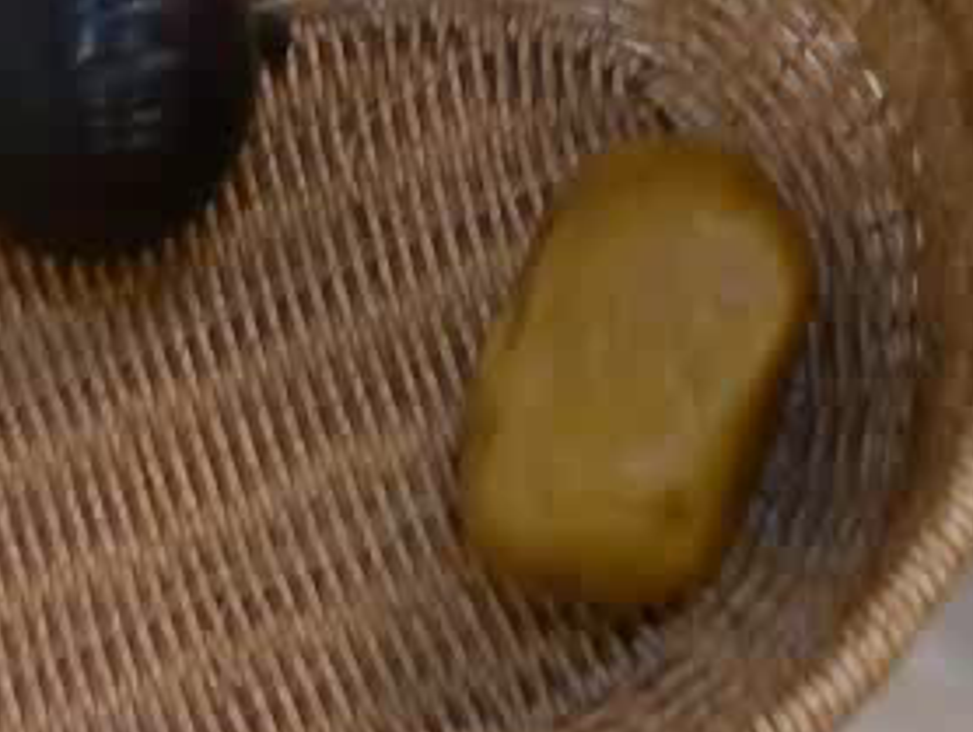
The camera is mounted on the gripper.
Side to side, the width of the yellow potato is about 53 millimetres.
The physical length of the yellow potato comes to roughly 87 millimetres.
